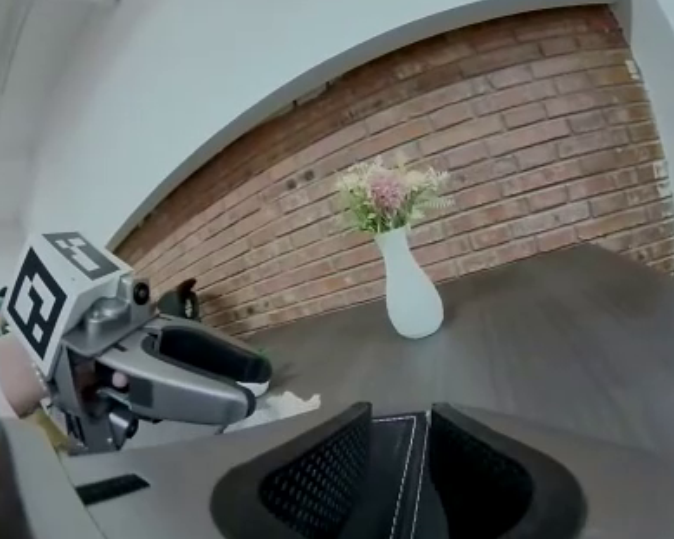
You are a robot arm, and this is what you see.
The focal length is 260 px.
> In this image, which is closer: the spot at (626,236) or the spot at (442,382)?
the spot at (442,382)
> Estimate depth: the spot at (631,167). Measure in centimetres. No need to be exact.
40 centimetres
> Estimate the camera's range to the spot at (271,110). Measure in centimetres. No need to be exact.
74 centimetres
